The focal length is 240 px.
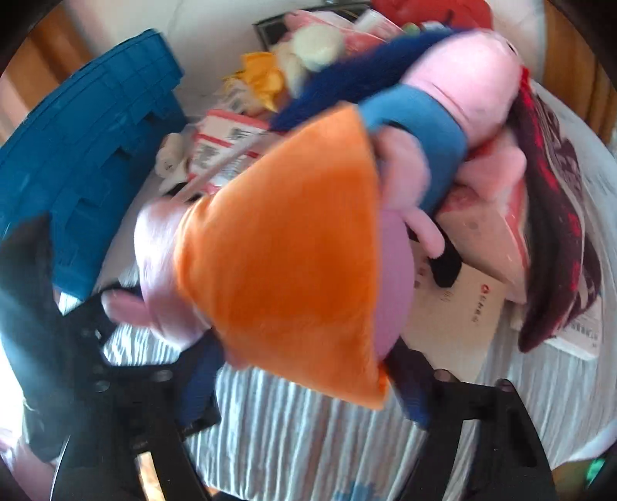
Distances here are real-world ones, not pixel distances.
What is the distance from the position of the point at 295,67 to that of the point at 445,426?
0.221 metres

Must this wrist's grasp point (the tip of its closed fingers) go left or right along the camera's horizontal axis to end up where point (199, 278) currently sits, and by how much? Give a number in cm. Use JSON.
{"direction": "left", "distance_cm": 4.4}

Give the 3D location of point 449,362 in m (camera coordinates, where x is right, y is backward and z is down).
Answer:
(0.086, -0.113, 0.059)

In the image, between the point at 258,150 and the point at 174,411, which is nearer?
the point at 174,411

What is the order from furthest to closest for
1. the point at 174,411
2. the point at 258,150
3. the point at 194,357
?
the point at 258,150 → the point at 194,357 → the point at 174,411

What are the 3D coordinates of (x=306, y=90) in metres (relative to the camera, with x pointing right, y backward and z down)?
(0.001, -0.144, -0.128)

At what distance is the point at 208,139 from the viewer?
19.2 centimetres

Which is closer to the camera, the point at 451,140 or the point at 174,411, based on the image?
the point at 174,411

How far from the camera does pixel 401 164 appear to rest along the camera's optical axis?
86 millimetres

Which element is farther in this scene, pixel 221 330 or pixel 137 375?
pixel 221 330

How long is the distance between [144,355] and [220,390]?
4.59 inches

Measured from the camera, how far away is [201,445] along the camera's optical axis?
153 mm

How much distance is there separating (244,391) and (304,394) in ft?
0.168

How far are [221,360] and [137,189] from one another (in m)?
0.473

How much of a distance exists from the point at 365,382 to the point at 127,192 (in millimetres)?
503

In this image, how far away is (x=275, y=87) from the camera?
153 mm

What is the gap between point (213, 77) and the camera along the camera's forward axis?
544mm

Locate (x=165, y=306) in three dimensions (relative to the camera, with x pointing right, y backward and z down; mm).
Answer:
(-71, -105, 23)

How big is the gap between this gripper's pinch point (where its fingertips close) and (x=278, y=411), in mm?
85

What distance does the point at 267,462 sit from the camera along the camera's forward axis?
13.6 centimetres

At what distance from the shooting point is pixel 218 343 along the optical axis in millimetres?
94

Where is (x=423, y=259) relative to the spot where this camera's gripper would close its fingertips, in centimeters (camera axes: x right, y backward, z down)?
(7.6, -1.2, -3.8)

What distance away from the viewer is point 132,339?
0.749 feet

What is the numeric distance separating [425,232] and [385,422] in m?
0.129

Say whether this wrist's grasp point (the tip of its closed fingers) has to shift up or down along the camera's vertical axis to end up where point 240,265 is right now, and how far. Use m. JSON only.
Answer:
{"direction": "up", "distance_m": 0.035}

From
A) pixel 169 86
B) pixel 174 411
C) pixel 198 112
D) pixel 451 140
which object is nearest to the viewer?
pixel 174 411

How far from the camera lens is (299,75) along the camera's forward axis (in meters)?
0.141
